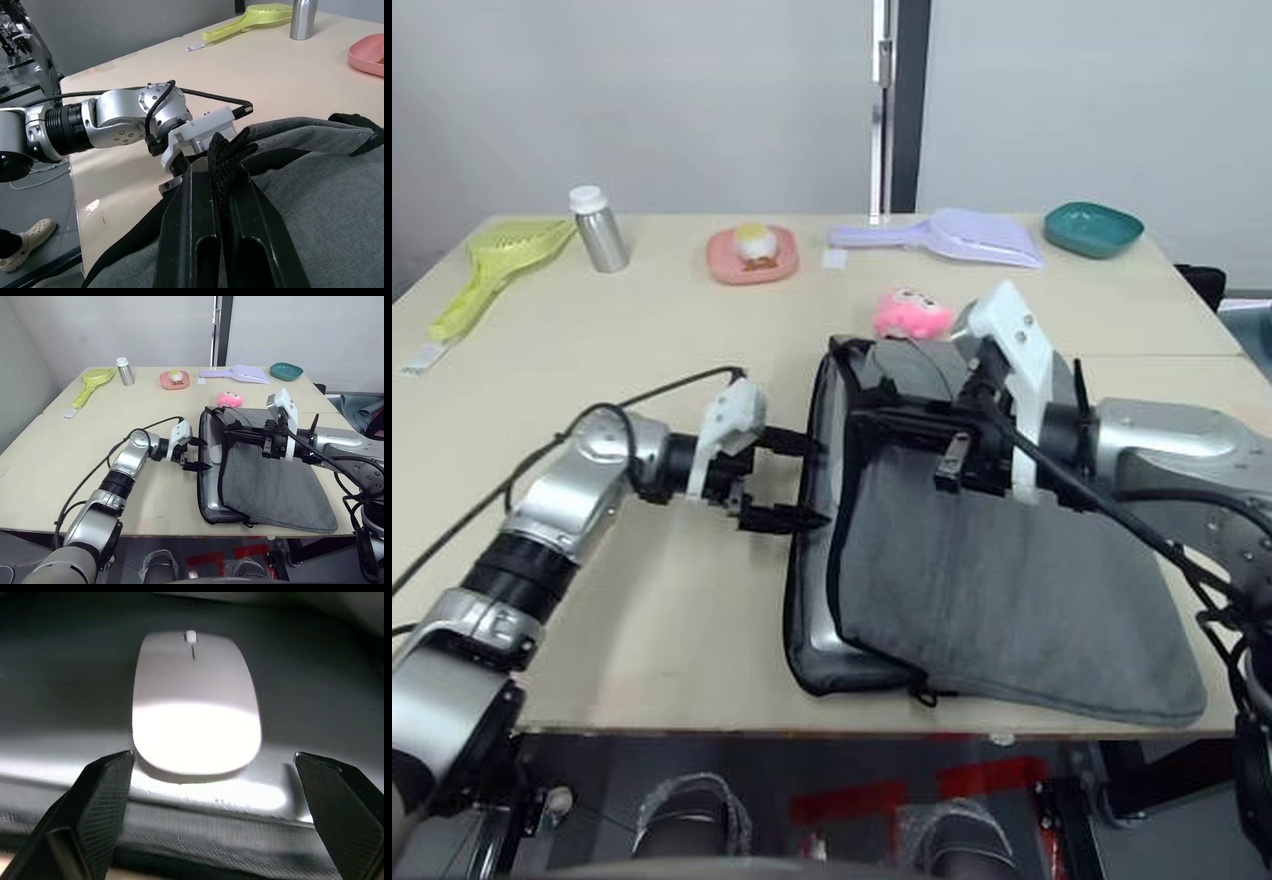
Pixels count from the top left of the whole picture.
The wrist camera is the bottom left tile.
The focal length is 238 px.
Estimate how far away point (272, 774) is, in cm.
10.8
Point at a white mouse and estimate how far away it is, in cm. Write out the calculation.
Location: (194, 703)
Edges: (133, 705), (258, 705)
Span in the image = 258 - 133 = 125 px
Real span: about 5.6 cm
Depth = focal length * real span / span in the image = 238 * 5.6 / 125 = 10.7 cm
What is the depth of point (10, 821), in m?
0.091
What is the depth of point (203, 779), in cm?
10.3
